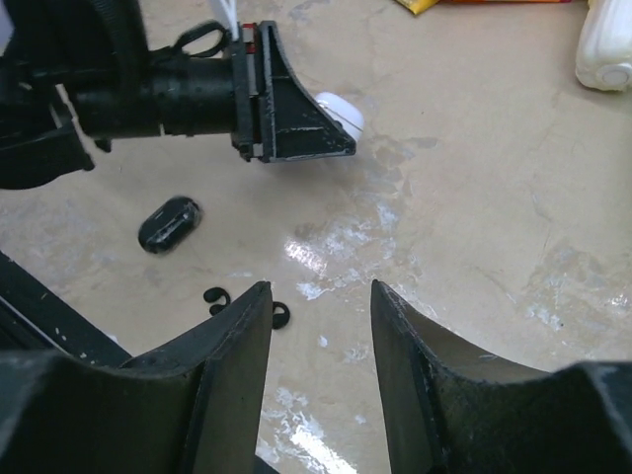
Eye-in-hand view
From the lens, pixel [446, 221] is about 365 mm away.
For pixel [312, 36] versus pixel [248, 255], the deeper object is pixel [312, 36].
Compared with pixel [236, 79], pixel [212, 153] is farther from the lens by 147 mm.
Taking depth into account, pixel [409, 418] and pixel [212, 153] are 390 mm apart.
